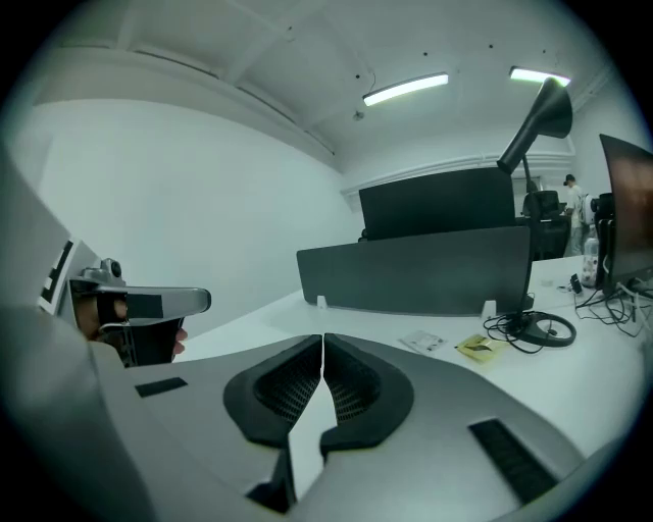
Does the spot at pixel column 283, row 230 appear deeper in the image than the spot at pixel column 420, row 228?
Yes.

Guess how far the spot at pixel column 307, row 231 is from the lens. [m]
Approx. 2.13 meters.

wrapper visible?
Yes.

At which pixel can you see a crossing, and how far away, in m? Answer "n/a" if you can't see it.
n/a

